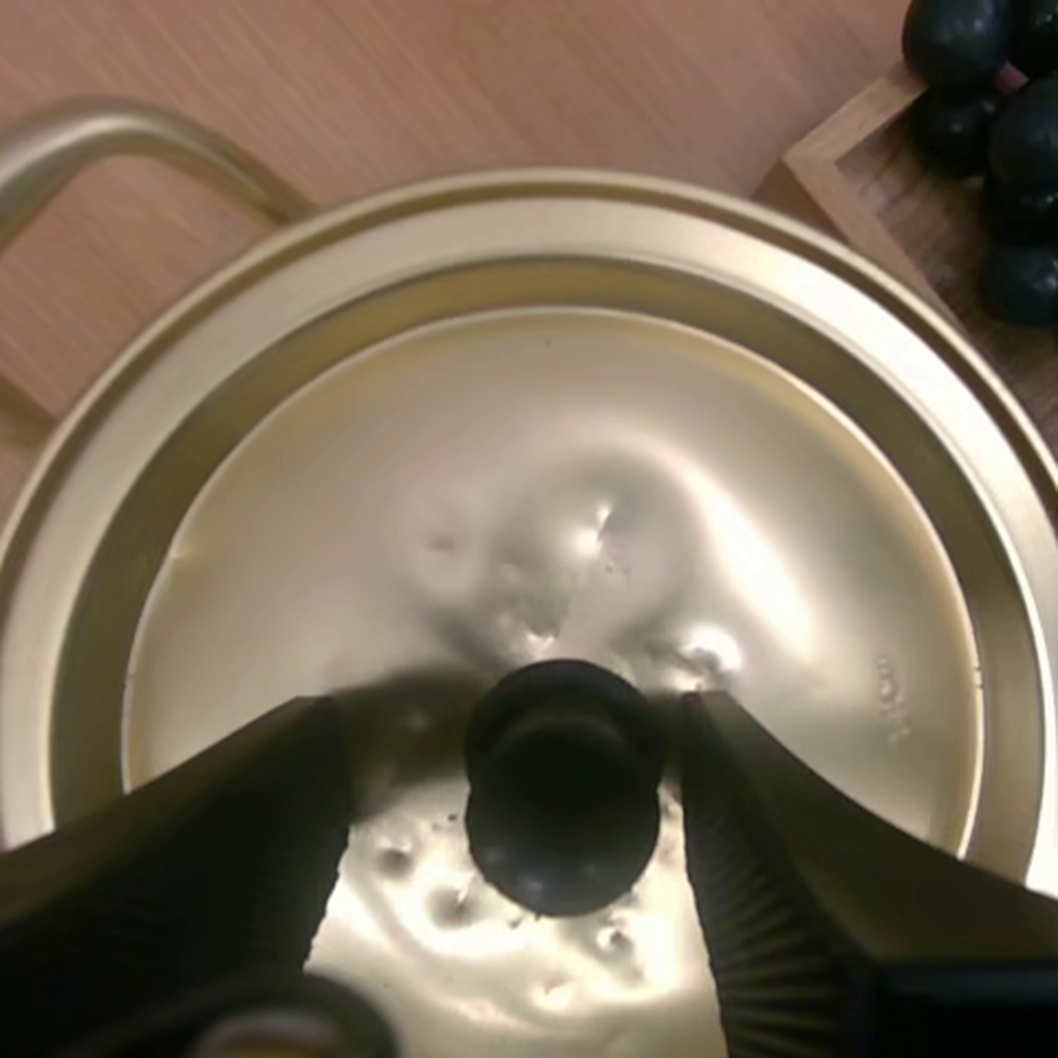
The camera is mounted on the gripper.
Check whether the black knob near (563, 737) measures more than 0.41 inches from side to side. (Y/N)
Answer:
Y
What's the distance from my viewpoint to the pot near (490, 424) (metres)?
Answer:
0.128 metres
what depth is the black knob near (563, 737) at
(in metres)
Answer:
0.106 metres
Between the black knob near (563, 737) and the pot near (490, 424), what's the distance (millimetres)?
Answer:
48 millimetres
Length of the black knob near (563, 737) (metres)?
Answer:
0.033 metres
